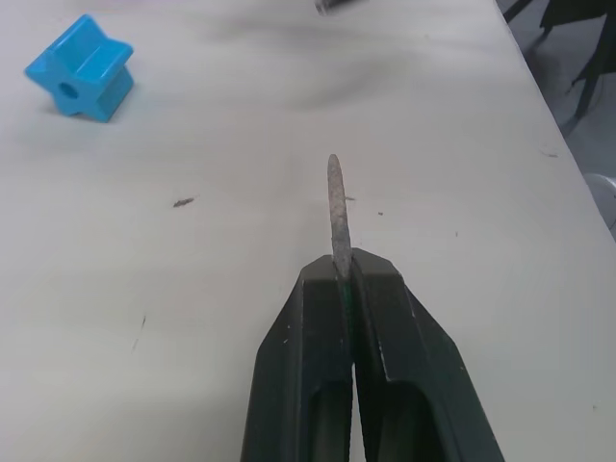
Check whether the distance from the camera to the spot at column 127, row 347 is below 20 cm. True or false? true
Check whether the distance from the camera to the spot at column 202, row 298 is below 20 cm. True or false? true
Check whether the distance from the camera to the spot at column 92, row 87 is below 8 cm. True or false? false
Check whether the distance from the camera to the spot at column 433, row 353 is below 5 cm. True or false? false
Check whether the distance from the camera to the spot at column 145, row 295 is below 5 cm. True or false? false
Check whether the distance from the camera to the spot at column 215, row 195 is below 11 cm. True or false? false
